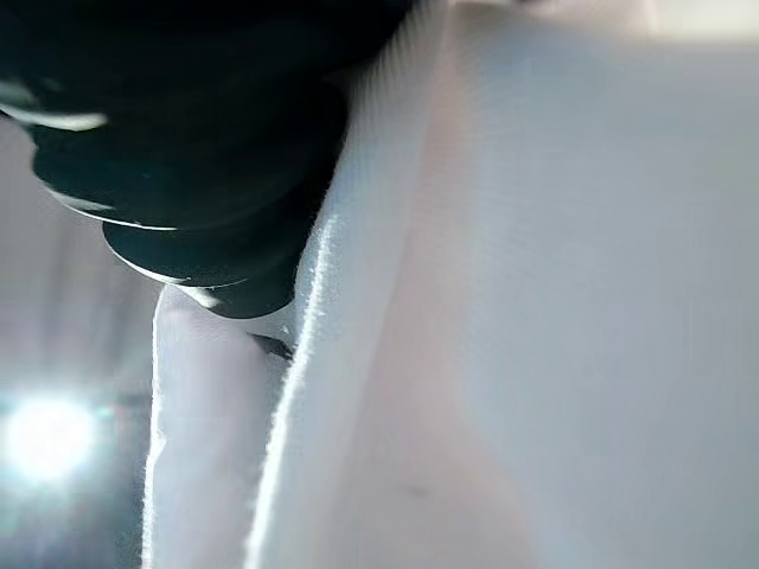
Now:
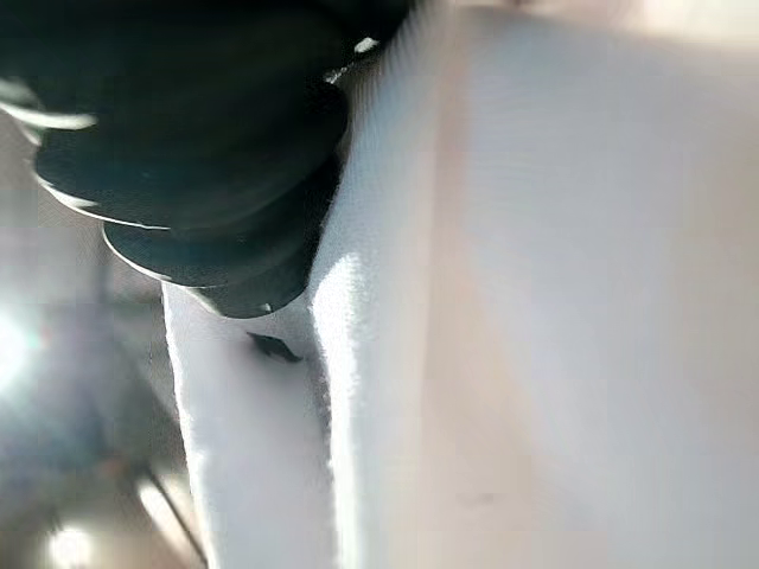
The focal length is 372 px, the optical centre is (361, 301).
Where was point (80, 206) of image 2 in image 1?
on the gripper
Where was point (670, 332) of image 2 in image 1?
out of view
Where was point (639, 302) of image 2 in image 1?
out of view
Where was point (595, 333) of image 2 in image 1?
out of view
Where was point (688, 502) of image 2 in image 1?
out of view
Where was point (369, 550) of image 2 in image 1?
out of view
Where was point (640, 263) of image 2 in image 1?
out of view
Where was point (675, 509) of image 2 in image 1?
out of view
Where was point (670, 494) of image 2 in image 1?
out of view
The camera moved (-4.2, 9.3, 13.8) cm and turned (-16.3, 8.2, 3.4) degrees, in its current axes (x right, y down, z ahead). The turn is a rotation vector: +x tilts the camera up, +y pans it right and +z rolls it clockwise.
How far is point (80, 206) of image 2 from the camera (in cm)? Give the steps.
Same point in image 1: it moves with the camera, so can't triangulate
Depth by eye ≈ 5.4 cm
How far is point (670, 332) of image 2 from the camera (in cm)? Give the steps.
Same point in image 1: out of view, so can't triangulate
Depth by eye ≈ 6.9 cm
